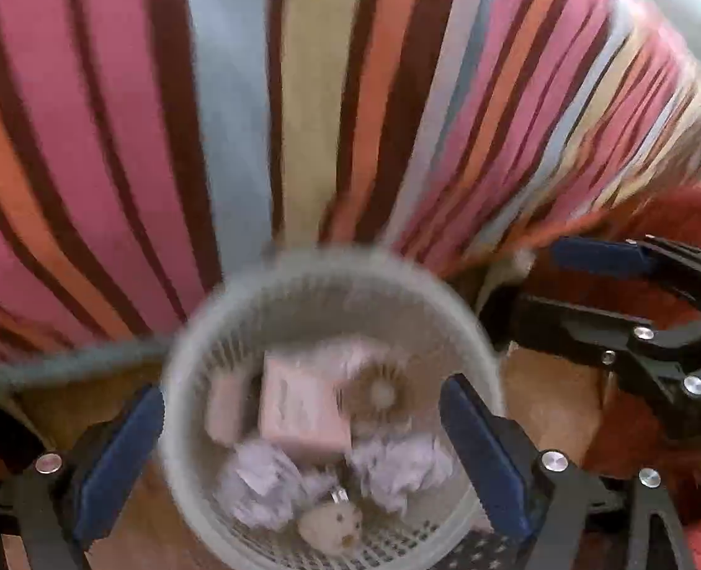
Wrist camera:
Find a striped bedcover and give the pixel.
Answer: column 238, row 100
Distance of the pink box from the lens in millimeters?
Answer: ~259 millimetres.
Locate the white lattice basket and estimate the distance from the camera (millimeters).
Answer: column 232, row 548, 179 millimetres
Which of the point at column 579, row 245 and the point at column 276, row 35 is at the front, depth-wise?
Answer: The point at column 276, row 35.
Give an estimate of the distance between the point at column 250, row 0 and the point at column 477, row 13. Give it in millimeters.
Answer: ~110 millimetres.
